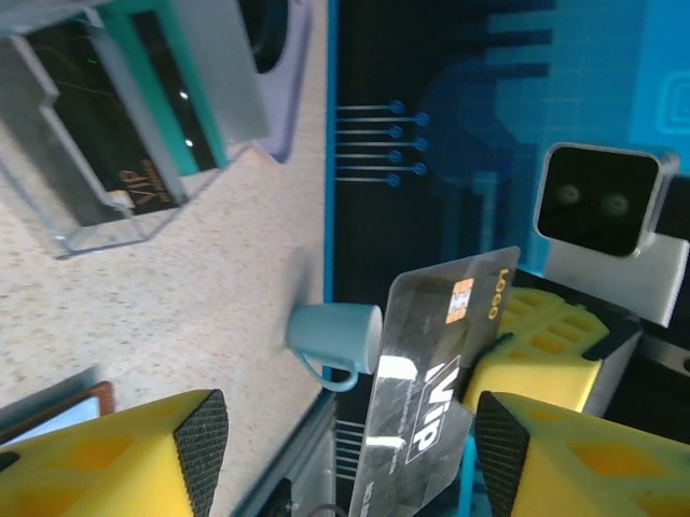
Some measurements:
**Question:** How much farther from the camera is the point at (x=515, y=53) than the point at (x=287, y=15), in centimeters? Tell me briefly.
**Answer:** 16.7 centimeters more distance.

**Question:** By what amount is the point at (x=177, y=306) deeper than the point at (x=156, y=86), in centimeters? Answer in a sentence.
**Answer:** It's 10.9 centimeters deeper.

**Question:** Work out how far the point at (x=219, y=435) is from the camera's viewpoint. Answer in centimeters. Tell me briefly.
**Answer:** Roughly 8.9 centimeters.

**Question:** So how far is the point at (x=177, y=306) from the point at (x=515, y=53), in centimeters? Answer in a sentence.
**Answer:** That's roughly 56.5 centimeters.

